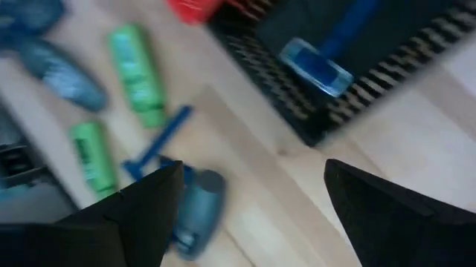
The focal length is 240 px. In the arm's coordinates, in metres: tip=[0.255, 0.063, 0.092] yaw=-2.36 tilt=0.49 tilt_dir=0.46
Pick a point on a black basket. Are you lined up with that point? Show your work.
Black basket: pixel (298, 111)
Spot straight below the gripper: (306, 132)
Gap right in the image: about 0.002 m
Gap up in the image: about 0.022 m
Image right, in the arm's axes = (cos(yaw), sin(yaw)) = (cos(-2.36), sin(-2.36)) = (-0.710, -0.704)
Image up, in the arm's axes = (-sin(yaw), cos(yaw)) = (0.704, -0.710)
Move = gap right * image right + gap up * image up = 0.002 * (-0.710, -0.704) + 0.022 * (0.704, -0.710) = (0.014, -0.017) m
Goal = tip + move = (0.255, 0.063) + (0.014, -0.017) = (0.269, 0.046) m
Distance to move = sqrt(0.014^2 + (-0.017)^2) = 0.022 m
Lined up (within 0.02 m)? 0.022 >= 0.02, so no
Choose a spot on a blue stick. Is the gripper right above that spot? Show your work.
Blue stick: pixel (320, 63)
Spot straight below the gripper: (306, 132)
Gap right in the image: about 0.010 m
Gap up in the image: about 0.054 m
Image right, in the arm's axes = (cos(yaw), sin(yaw)) = (cos(-2.36), sin(-2.36)) = (-0.710, -0.704)
Image up, in the arm's axes = (-sin(yaw), cos(yaw)) = (0.704, -0.710)
Move = gap right * image right + gap up * image up = 0.010 * (-0.710, -0.704) + 0.054 * (0.704, -0.710) = (0.031, -0.045) m
Goal = tip + move = (0.255, 0.063) + (0.031, -0.045) = (0.286, 0.018) m
Distance to move = sqrt(0.031^2 + (-0.045)^2) = 0.055 m
Lined up (within 0.02 m)? 0.055 >= 0.02, so no
